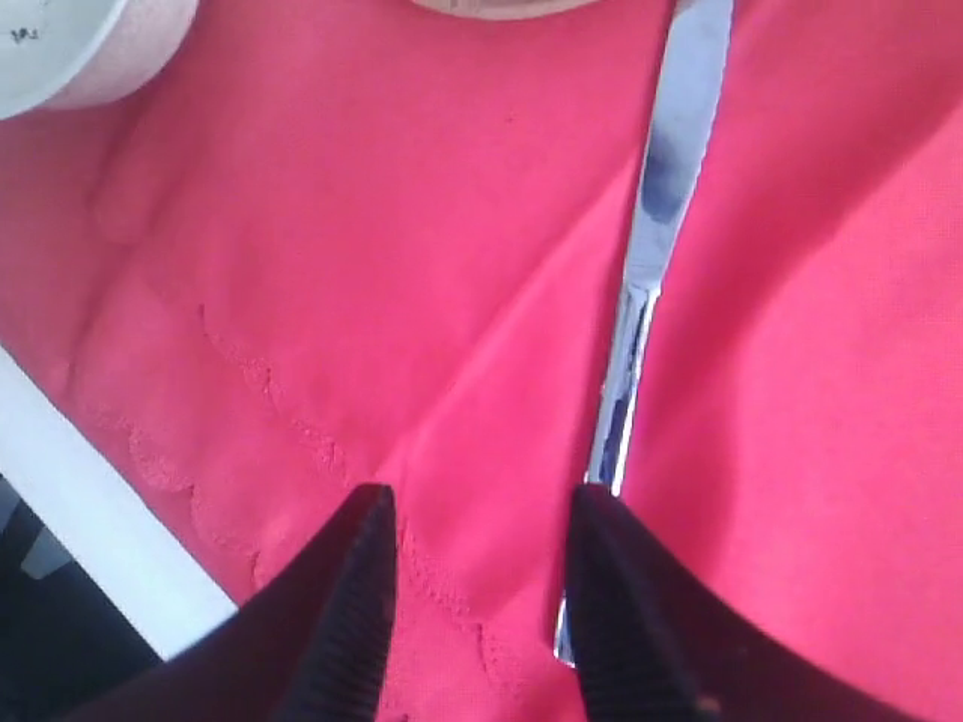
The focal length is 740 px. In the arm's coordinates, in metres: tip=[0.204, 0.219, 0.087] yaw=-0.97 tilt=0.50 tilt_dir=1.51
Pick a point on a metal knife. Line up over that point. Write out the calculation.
Metal knife: pixel (697, 45)
Going straight down, the gripper lands at: (612, 434)
Gap right in the picture ≈ 0.019 m
Gap up in the picture ≈ 0.108 m
Picture right, in the arm's axes = (cos(yaw), sin(yaw)) = (cos(-0.97), sin(-0.97)) = (0.565, -0.825)
Picture up, in the arm's axes = (-sin(yaw), cos(yaw)) = (0.825, 0.565)
Move = gap right × picture right + gap up × picture up = 0.019 × (0.565, -0.825) + 0.108 × (0.825, 0.565) = (0.100, 0.045) m
Target = tip + move = (0.204, 0.219) + (0.100, 0.045) = (0.304, 0.264) m
Length of the move = √(0.100² + 0.045²) = 0.110 m
Lined up before the move (within 0.02 m)? 0.110 ≥ 0.02, so no
